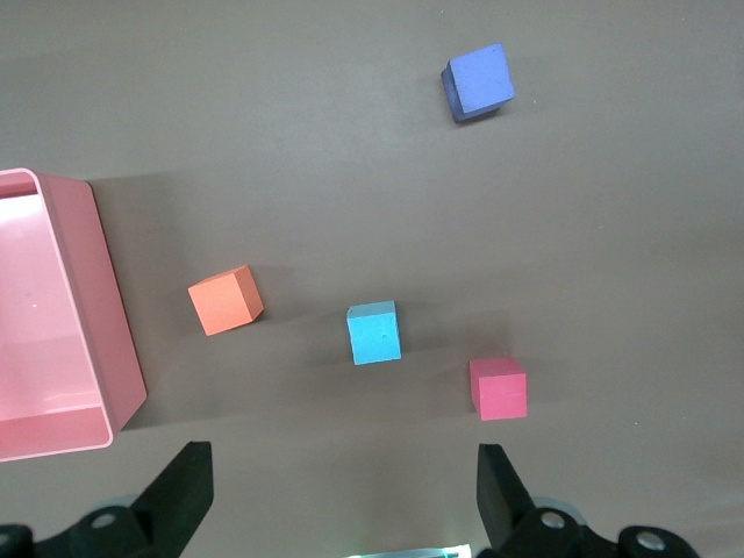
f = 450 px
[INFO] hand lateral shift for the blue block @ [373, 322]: Right 0.7cm.
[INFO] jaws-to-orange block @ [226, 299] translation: Left 16.7cm / up 1.2cm / forward 37.0cm.
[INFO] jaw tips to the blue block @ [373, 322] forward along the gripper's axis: 37.1cm.
